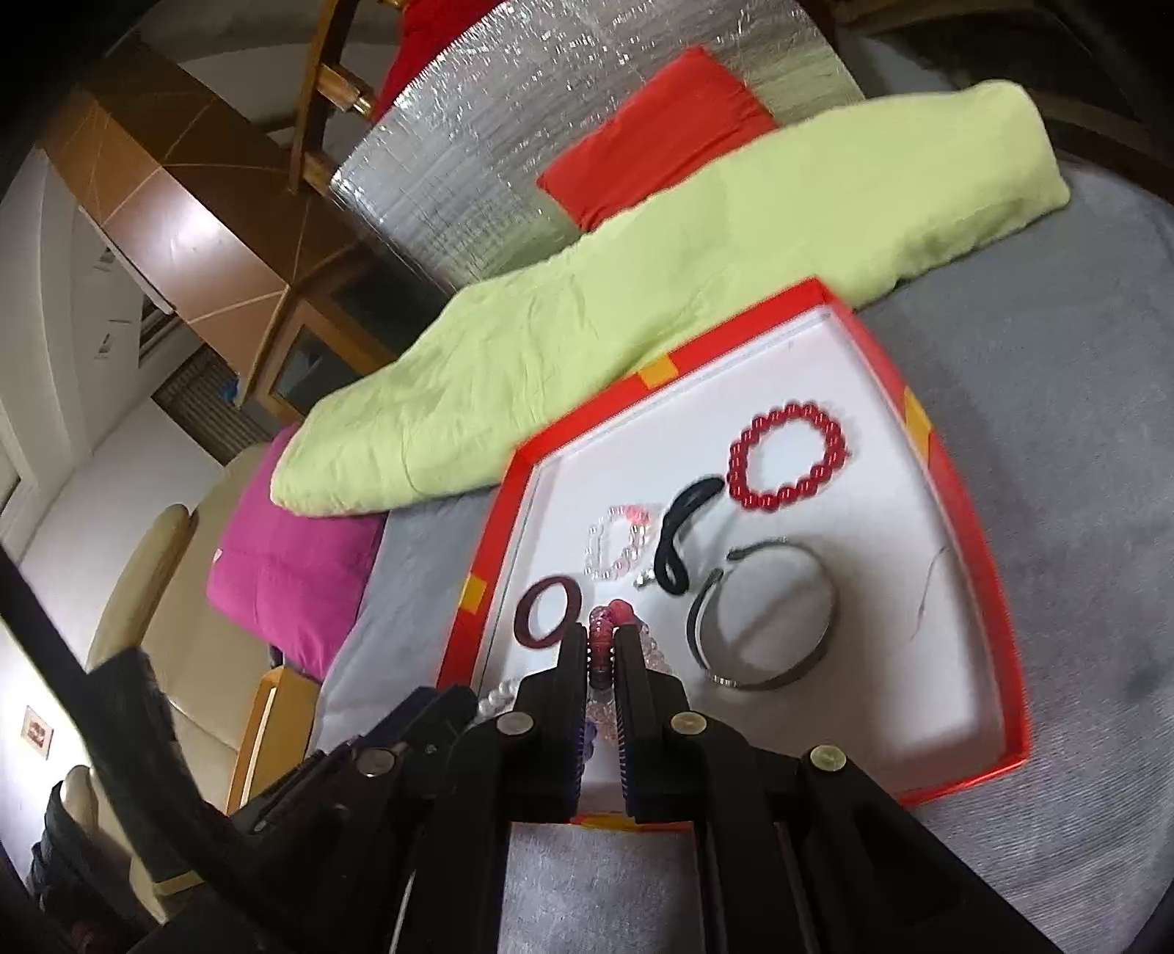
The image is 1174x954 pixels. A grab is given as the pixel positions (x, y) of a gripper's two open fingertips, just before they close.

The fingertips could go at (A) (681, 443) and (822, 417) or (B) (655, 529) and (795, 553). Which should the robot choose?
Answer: B

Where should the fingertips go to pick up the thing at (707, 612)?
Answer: [[649, 539], [815, 521]]

